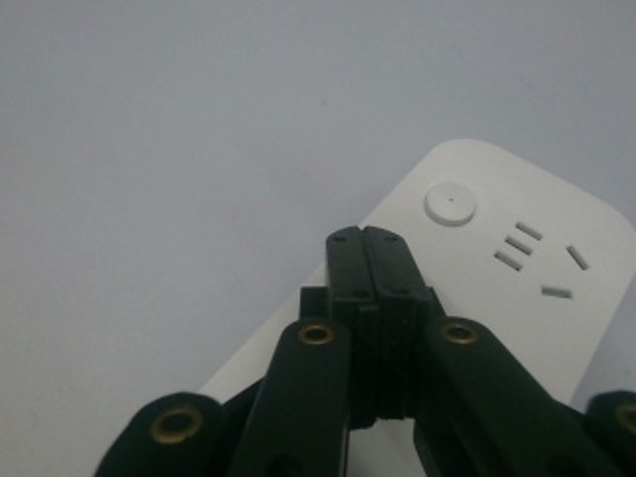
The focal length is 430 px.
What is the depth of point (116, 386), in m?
0.129
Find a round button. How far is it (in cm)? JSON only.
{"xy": [448, 201], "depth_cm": 12.3}
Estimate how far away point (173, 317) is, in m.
0.141
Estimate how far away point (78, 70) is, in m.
0.211
